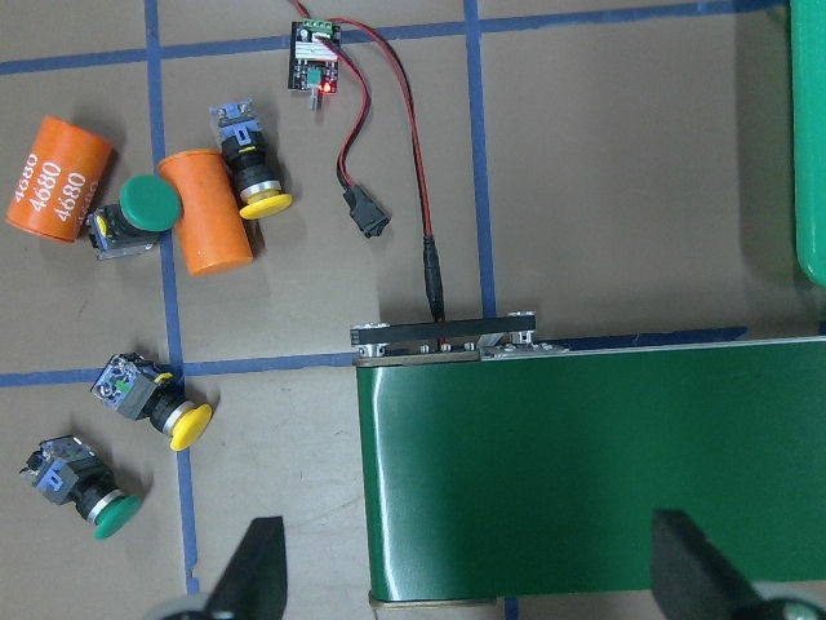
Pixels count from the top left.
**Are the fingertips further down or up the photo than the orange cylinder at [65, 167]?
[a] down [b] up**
[a]

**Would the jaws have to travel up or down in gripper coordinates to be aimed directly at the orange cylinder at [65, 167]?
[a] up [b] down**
[a]

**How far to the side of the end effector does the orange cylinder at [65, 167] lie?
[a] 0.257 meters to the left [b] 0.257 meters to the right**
[a]

